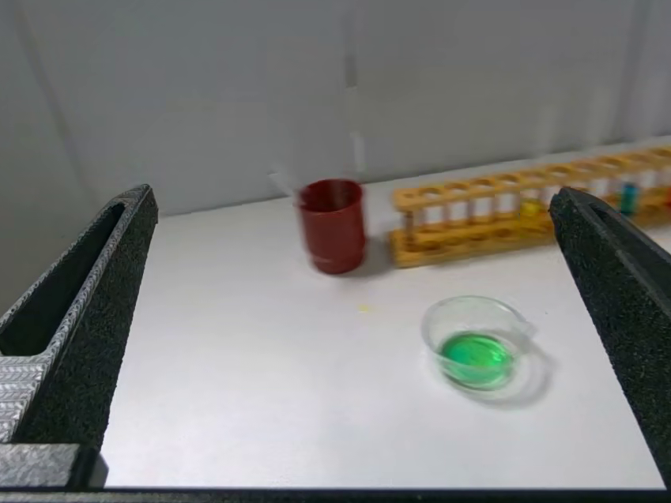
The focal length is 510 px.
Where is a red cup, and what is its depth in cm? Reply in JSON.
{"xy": [333, 214], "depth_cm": 55.6}
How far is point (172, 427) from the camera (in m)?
0.447
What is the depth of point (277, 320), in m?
0.536
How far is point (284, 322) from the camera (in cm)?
53.2
